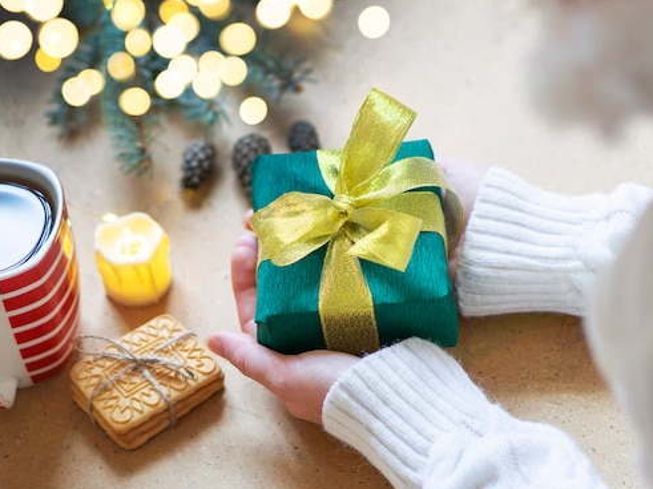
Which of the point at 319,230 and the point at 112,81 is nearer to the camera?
the point at 319,230

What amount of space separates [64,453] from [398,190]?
0.35 metres

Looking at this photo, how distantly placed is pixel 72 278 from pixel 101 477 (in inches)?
6.5

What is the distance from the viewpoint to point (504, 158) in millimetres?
949

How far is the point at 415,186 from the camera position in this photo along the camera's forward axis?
0.74 metres

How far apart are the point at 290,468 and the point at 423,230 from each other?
0.22 m

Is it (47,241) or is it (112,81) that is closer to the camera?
(47,241)

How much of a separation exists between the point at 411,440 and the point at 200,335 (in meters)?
0.25

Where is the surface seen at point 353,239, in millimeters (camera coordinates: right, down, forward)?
(21, -4, 735)

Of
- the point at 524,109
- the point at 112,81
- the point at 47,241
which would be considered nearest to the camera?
the point at 524,109

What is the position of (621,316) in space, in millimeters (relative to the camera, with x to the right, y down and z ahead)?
(117, 29, 363)

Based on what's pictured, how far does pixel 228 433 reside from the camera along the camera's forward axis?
775 mm

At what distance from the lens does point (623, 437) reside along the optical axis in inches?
29.6

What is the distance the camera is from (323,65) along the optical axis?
103 cm

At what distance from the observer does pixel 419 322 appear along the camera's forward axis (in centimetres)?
72

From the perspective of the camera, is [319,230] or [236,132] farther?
[236,132]

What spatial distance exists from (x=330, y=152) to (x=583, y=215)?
231 millimetres

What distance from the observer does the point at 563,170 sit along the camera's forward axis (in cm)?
93

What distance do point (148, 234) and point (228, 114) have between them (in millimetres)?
208

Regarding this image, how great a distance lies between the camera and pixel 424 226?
0.74 metres

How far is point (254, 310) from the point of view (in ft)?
2.63

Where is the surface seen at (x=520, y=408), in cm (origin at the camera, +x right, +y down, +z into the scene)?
(16, 14, 77)

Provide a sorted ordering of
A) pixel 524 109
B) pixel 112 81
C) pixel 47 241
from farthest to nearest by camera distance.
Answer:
pixel 112 81 → pixel 47 241 → pixel 524 109
